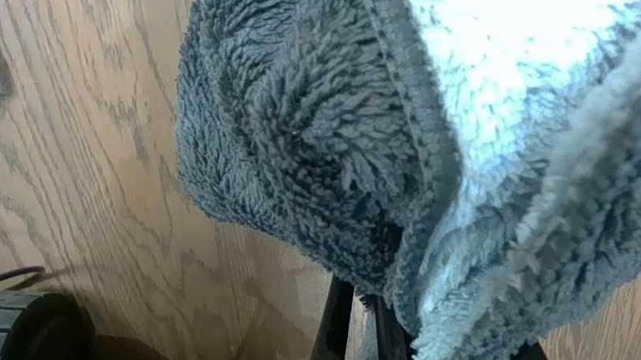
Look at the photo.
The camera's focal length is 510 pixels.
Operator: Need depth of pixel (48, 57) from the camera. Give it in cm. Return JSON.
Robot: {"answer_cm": 46.5}
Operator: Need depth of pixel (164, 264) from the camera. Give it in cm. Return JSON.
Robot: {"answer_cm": 52.4}
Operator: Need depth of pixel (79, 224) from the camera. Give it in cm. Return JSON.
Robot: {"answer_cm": 51.7}
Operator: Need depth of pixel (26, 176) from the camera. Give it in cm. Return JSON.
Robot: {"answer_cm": 50.4}
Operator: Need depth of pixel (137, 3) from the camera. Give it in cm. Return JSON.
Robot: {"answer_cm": 44.4}
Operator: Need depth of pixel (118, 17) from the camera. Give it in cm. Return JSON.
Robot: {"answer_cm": 45.0}
